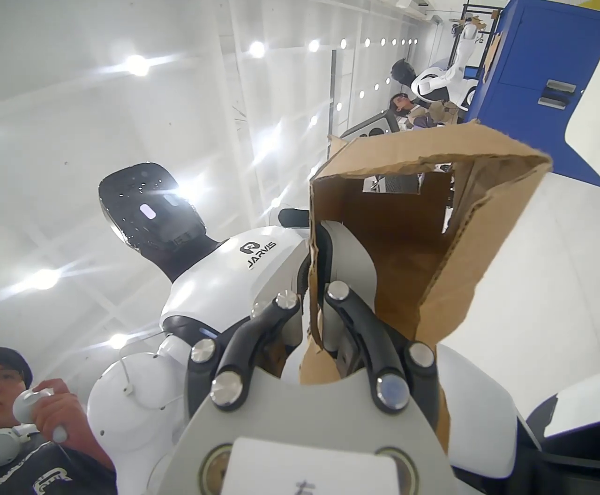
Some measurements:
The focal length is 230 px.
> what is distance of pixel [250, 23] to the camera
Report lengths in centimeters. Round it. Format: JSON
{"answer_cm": 319}
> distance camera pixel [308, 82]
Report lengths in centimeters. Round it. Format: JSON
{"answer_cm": 442}
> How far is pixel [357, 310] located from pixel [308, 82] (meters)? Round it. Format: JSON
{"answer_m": 5.34}
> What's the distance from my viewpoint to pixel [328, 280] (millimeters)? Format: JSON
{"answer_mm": 101}
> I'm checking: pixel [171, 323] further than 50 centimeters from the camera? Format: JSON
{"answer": false}
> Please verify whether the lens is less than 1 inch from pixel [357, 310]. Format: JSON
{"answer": false}
